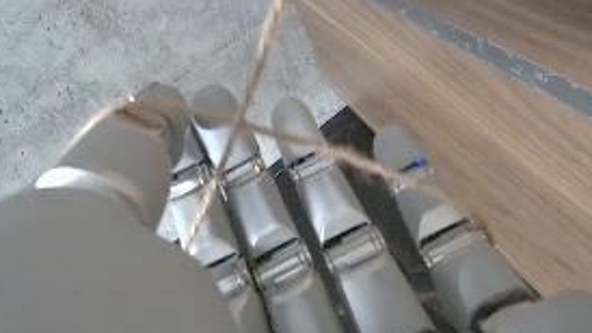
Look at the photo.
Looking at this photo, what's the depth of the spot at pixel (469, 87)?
Close to 44.2 centimetres.
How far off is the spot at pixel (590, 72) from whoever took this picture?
30.4 centimetres.
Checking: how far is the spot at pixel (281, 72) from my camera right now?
I'd say 90.4 centimetres.
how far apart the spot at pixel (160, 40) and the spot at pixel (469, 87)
~52.5 centimetres
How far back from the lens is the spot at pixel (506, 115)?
It's about 40.9 centimetres away.
